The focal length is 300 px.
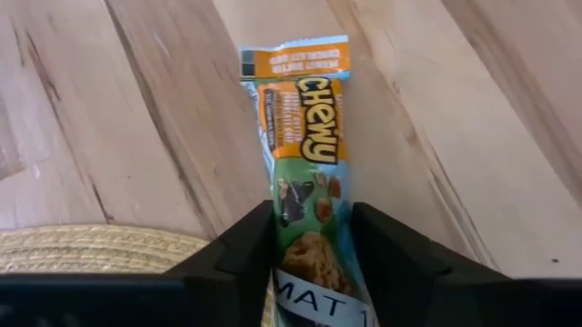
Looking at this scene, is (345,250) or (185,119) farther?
(185,119)

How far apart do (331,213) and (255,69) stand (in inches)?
2.25

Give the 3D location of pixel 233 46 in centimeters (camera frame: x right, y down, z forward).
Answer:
(-2.4, -4.8, 11.8)

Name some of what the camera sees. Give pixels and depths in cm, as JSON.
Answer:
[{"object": "granola bar", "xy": [309, 136], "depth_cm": 9.1}]

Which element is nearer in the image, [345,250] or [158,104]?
[345,250]

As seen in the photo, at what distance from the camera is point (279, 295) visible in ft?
0.286

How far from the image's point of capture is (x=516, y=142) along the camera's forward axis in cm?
10.9

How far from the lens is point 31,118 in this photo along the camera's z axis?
0.117m

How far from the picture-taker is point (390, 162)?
111 millimetres

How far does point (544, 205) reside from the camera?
0.349 ft

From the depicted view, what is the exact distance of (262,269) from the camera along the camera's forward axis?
3.21 inches

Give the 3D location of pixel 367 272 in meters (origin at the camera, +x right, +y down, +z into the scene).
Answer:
(0.023, 0.033, 0.090)

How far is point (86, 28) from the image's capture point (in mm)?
122

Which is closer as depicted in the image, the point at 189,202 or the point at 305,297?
the point at 305,297

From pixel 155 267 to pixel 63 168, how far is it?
0.054 metres

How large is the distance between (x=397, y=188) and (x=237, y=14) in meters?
0.094

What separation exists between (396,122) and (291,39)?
0.053m

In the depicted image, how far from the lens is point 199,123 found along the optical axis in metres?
0.113
